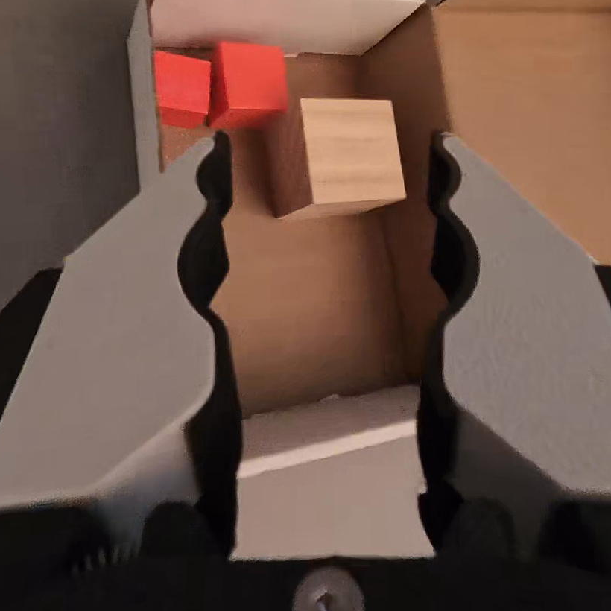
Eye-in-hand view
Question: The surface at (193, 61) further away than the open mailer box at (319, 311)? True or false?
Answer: False

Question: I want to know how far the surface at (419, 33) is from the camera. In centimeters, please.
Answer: About 22.1 centimeters

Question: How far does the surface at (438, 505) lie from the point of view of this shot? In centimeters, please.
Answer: About 25.9 centimeters

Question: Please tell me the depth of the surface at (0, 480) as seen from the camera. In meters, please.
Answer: About 0.071 meters

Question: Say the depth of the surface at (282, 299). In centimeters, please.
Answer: About 24.3 centimeters

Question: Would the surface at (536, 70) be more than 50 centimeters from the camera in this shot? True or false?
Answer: False

